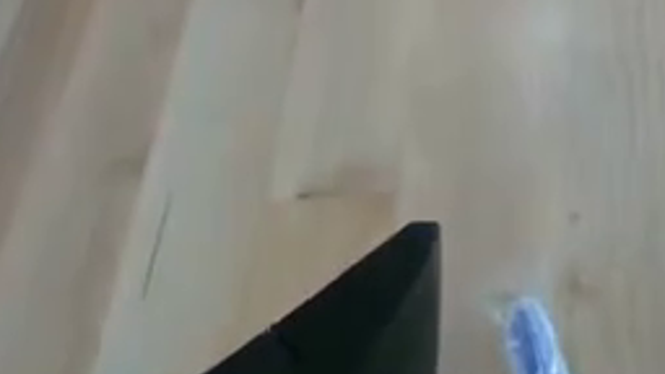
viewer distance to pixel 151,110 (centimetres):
31.7
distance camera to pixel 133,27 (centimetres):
34.3
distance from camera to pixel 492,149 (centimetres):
26.0
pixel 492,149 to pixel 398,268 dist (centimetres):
17.5
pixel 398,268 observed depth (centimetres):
9.1
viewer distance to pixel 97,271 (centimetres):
28.9
